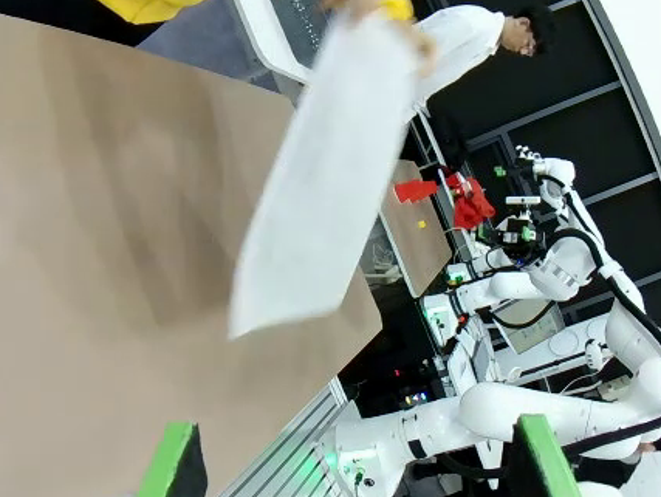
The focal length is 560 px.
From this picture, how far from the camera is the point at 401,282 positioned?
2138mm

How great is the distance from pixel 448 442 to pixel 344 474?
0.733ft

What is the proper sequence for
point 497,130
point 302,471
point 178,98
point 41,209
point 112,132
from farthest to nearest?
1. point 497,130
2. point 302,471
3. point 178,98
4. point 112,132
5. point 41,209

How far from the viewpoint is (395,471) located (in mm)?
1101

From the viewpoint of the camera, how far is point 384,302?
7.019ft

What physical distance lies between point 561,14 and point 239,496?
3800 millimetres

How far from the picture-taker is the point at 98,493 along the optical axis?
43.7cm

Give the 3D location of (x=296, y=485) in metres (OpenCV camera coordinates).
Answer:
(-0.065, 0.428, 0.958)

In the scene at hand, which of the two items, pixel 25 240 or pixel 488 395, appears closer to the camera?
pixel 25 240

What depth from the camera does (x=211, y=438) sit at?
607 millimetres

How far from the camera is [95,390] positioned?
486 mm

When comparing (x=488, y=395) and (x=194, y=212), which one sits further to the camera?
(x=488, y=395)

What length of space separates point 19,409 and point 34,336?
0.233 ft

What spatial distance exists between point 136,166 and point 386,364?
1624mm

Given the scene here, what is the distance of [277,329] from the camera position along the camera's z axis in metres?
0.845

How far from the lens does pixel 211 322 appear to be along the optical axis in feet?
2.296

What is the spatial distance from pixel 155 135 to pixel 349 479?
77.2 centimetres

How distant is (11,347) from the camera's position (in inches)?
16.53

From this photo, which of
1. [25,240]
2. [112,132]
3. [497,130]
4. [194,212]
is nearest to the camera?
[25,240]

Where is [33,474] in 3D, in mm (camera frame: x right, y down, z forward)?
(-243, 178, 386)

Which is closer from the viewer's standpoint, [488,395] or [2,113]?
[2,113]

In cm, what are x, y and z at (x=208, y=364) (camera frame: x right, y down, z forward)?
(-14.9, 13.9, 66.0)

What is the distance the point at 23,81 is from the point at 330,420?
91.1 centimetres
